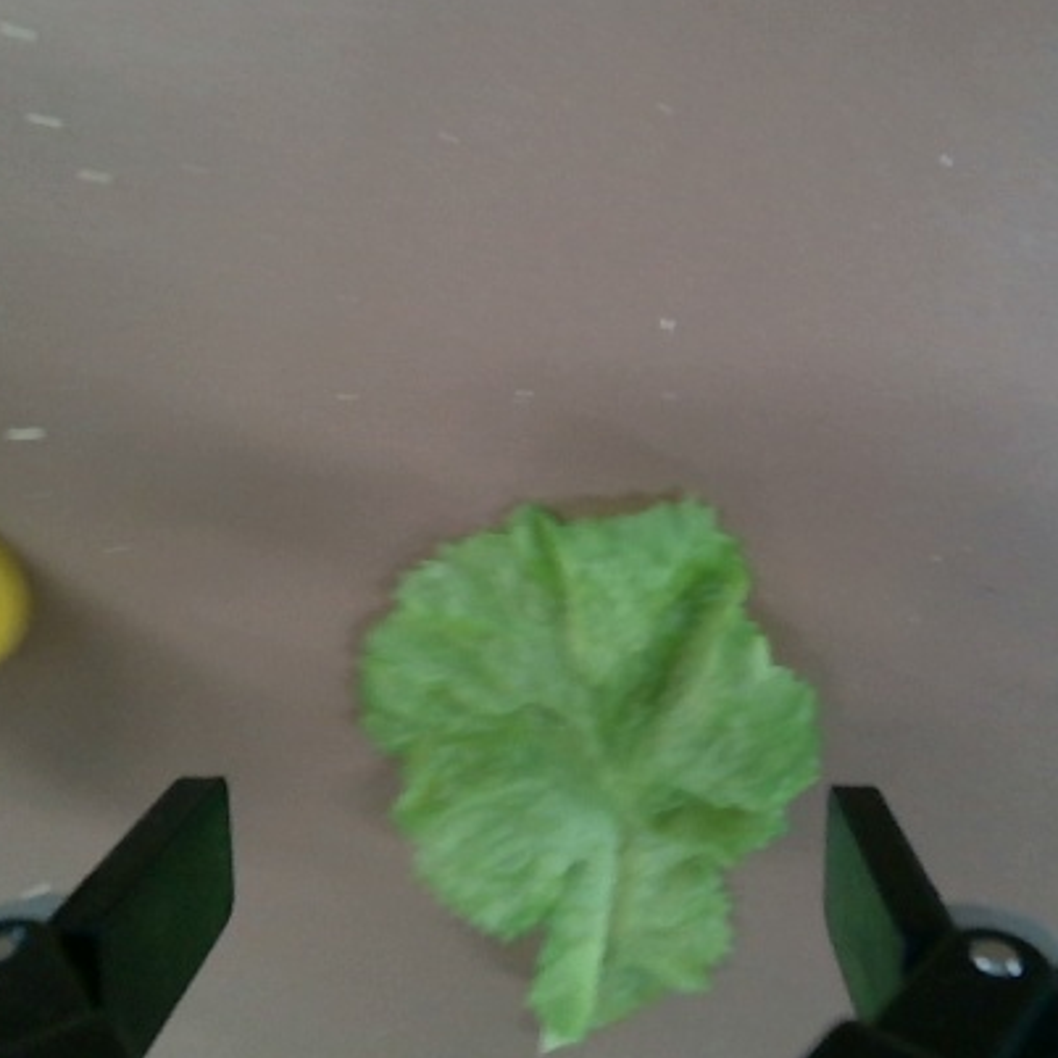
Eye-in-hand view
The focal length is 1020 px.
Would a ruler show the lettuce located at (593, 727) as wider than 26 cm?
nope
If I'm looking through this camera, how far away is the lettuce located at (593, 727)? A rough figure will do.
around 27 cm
